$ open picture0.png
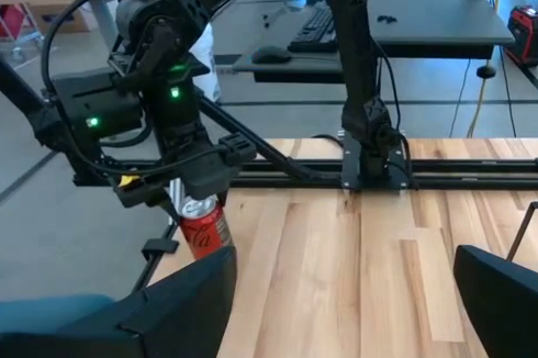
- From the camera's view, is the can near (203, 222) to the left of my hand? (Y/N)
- Y.
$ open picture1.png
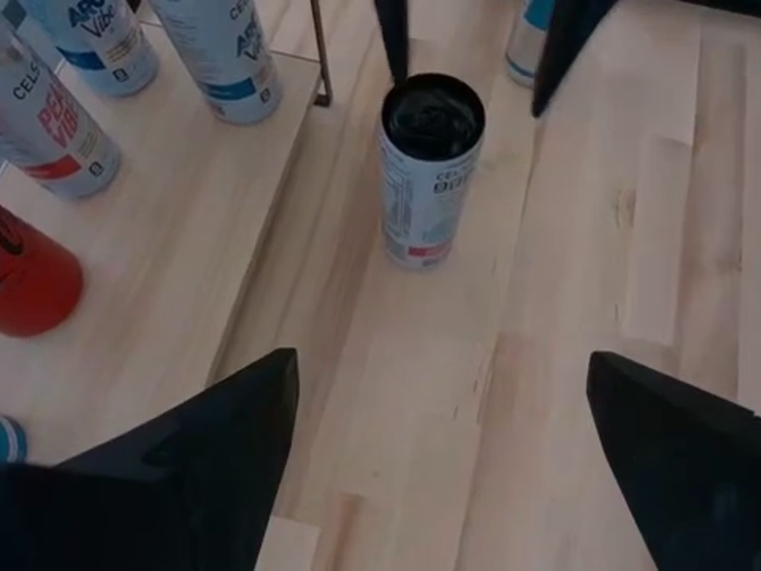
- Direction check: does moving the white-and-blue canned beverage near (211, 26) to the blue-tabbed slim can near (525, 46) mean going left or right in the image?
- Right.
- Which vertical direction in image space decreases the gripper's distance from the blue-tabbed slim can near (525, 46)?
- Up.
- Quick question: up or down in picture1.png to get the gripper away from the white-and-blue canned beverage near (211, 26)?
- Down.
